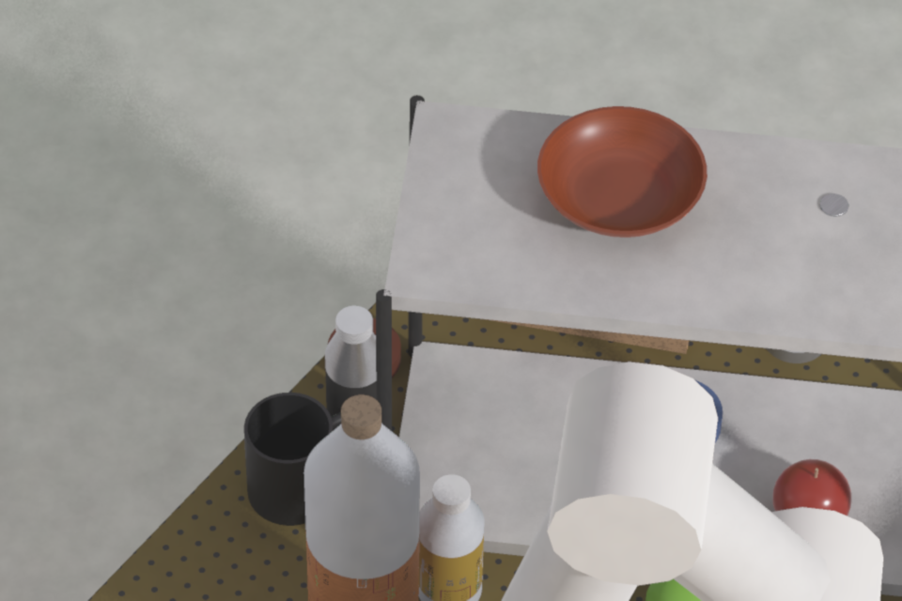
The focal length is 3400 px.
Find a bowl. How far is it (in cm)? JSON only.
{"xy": [622, 171], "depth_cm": 265.3}
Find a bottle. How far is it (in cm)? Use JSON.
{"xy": [362, 511], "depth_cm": 255.3}
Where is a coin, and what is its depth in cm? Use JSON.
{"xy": [833, 205], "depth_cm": 263.7}
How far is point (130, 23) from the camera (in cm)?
407.7
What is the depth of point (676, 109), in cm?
400.1
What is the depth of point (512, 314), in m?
2.575
